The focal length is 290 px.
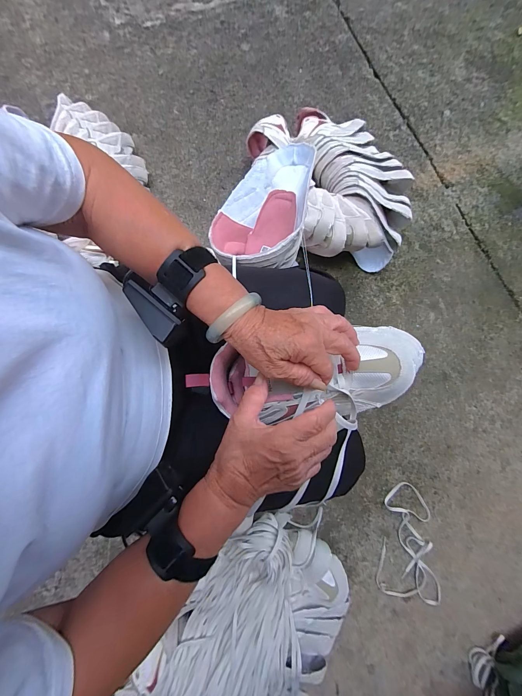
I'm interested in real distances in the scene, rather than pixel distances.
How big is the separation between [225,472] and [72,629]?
16.9 centimetres

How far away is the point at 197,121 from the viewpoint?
0.987m

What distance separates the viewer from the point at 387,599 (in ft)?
2.363

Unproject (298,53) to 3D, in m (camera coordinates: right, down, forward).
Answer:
(0.136, -1.068, 1.043)

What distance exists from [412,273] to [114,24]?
1380mm

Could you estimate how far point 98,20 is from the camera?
3.438 feet

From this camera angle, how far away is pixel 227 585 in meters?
0.585

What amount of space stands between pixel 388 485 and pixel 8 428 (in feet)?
2.738

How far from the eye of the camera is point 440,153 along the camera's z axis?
37.89 inches

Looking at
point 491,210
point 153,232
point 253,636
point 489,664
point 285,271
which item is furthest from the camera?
point 491,210

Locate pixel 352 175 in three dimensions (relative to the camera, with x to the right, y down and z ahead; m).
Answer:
(0.250, -0.470, 0.783)

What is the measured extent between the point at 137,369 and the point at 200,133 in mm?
1013

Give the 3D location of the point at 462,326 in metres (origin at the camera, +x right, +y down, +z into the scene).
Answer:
(0.606, -0.064, 0.864)

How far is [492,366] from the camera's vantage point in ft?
2.756

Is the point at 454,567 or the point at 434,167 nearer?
the point at 454,567

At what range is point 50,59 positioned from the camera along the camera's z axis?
1017mm

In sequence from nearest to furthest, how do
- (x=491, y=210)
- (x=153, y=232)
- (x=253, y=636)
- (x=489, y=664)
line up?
(x=153, y=232) < (x=253, y=636) < (x=489, y=664) < (x=491, y=210)

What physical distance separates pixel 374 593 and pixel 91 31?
2.000 metres

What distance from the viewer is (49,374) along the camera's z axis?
19.9cm

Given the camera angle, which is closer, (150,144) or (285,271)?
(285,271)

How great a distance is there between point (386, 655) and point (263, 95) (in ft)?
5.528

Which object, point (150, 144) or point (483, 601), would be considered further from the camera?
point (150, 144)

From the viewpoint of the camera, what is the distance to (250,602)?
1.881 ft
